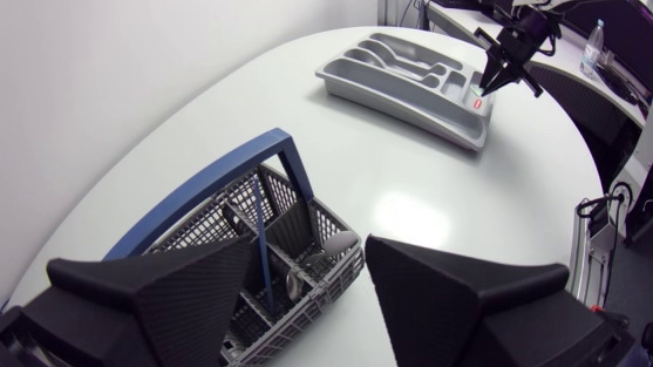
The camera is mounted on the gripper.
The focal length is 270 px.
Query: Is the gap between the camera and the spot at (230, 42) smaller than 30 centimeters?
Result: No
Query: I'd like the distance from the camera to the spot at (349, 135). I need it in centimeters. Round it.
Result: Around 47 centimeters.
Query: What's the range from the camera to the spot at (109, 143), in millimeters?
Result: It's 456 millimeters away.
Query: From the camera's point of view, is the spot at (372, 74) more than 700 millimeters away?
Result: No
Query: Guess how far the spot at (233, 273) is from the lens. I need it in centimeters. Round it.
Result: Roughly 9 centimeters.
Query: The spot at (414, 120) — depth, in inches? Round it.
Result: 18 inches or so.
